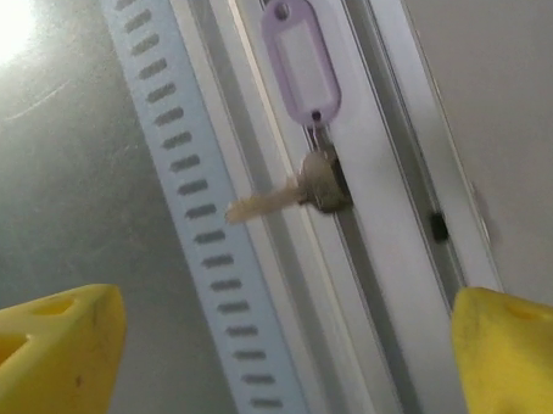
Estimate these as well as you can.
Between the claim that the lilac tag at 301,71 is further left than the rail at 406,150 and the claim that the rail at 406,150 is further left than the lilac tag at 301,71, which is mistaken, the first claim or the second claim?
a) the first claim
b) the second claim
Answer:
b)
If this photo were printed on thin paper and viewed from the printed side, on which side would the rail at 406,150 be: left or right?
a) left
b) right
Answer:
b)
